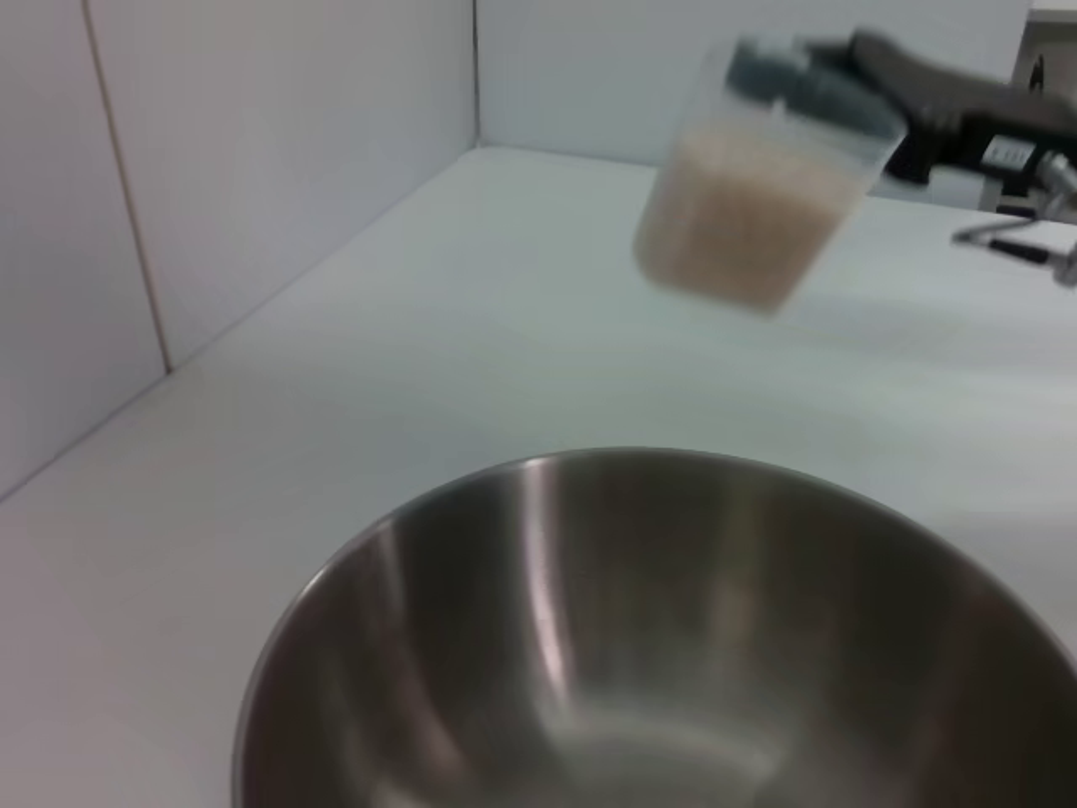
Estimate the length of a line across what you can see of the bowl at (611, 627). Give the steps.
Physical size ≈ 21.3 cm
Edge pixels: (276, 628), (1042, 628)
Size in pixels = 1042 - 276 = 766 px
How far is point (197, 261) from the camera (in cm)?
56.6
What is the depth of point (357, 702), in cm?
31.2
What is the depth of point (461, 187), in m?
0.78
